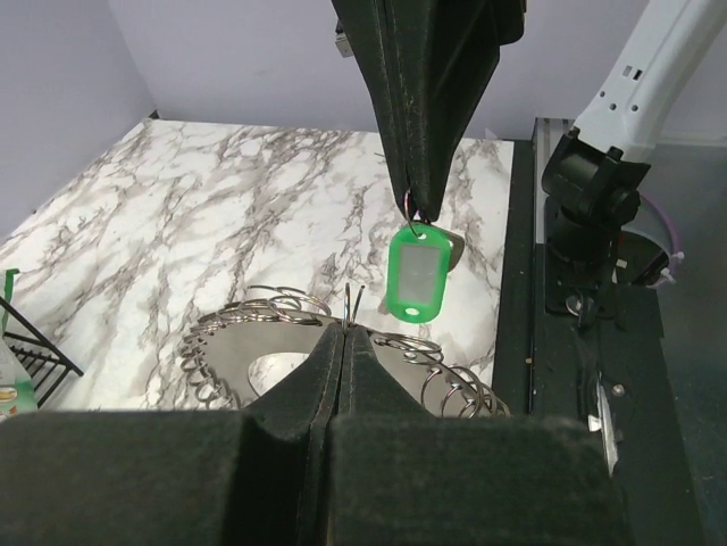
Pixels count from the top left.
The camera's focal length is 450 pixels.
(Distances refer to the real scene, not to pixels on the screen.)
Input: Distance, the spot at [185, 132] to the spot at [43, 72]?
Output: 22.1 centimeters
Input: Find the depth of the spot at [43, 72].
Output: 67.9 centimeters
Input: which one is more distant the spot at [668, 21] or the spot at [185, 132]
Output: the spot at [185, 132]
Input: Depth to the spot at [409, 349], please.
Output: 15.0 centimeters
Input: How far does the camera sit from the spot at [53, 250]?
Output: 62.2 centimeters
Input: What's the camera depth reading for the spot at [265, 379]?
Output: 45.1 centimeters
